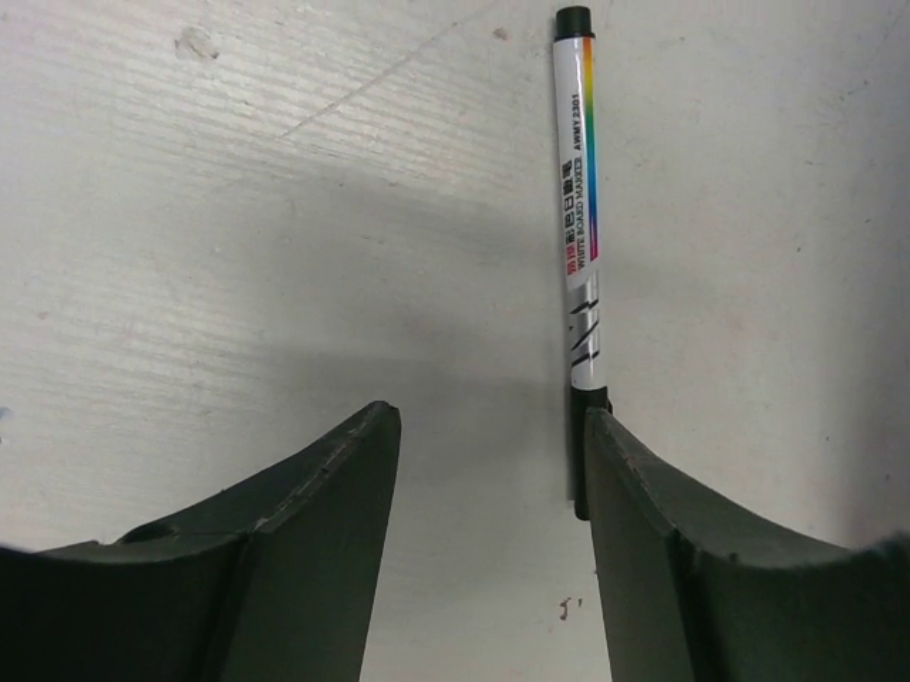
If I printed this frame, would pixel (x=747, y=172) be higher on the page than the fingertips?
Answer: yes
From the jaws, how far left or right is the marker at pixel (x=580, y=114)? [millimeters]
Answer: right 23
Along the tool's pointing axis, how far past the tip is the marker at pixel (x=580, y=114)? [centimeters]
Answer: 7.0
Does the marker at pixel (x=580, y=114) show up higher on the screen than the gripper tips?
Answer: yes
